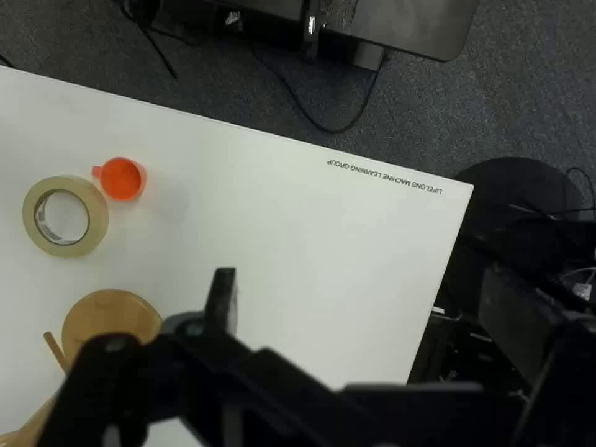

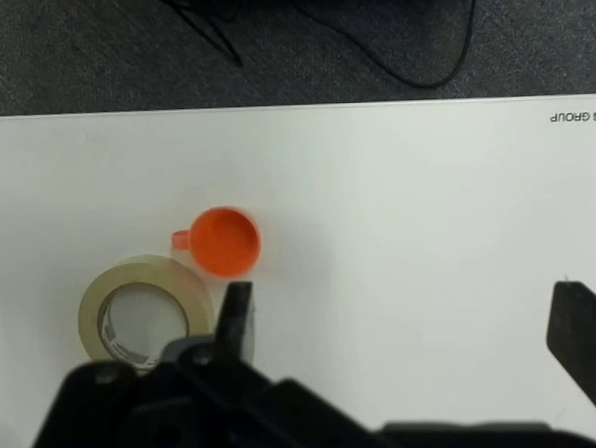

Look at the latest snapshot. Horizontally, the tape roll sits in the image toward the left.
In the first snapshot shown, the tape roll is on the left.
